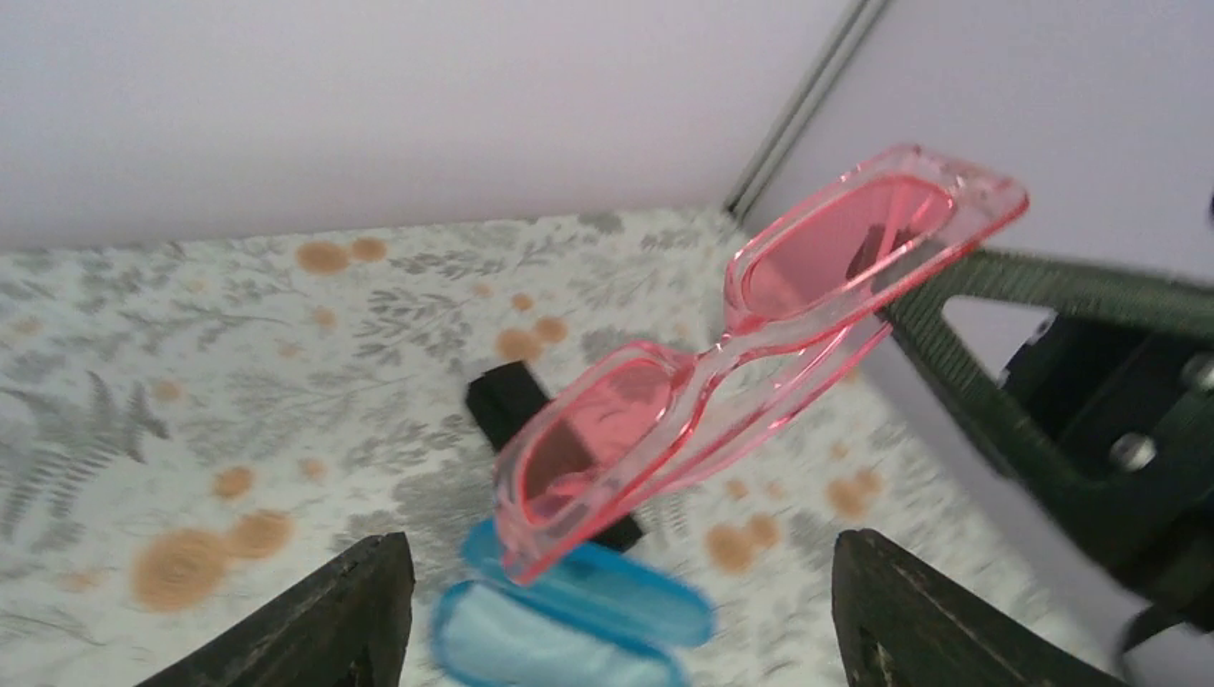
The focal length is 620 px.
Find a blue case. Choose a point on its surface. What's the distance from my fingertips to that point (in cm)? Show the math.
Where the fingertips would meet: pixel (621, 565), depth ≈ 9.5 cm
Blue case: pixel (579, 629), depth ≈ 40.0 cm
Ahead = object depth − fingertip depth = 40.0 − 9.5 = 30.5 cm
Right of the fingertips ≈ -2.2 cm
Down from the fingertips ≈ 15.1 cm
Straight-line distance = √(ahead² + right² + down²) = √(30.5² + (-2.2)² + 15.1²) = 34.1 cm
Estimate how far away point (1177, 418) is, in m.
0.129
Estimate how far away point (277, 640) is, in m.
0.062
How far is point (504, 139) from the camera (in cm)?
57.0
